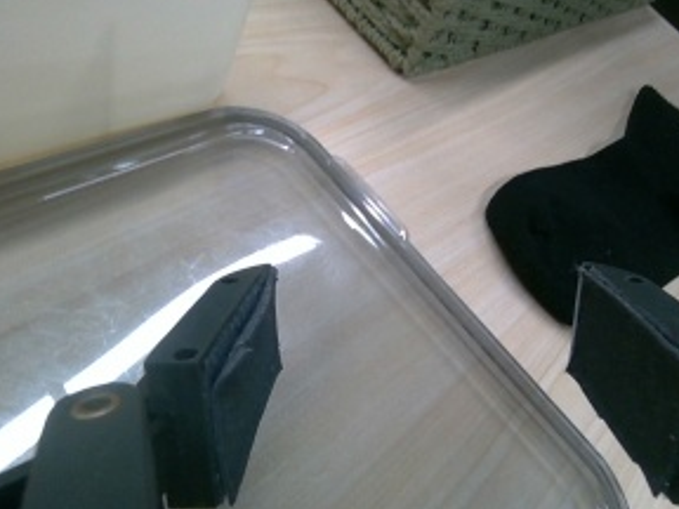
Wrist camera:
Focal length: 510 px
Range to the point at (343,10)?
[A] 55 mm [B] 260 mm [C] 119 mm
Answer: B
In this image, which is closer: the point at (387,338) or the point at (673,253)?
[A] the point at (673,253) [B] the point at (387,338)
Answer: B
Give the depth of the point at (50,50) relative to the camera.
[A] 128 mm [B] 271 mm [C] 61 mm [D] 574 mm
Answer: A
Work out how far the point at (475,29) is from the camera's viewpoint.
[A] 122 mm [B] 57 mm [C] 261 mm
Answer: C
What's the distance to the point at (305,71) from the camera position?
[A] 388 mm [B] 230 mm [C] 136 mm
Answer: B
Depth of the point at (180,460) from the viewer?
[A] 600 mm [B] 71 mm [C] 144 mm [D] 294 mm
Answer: B
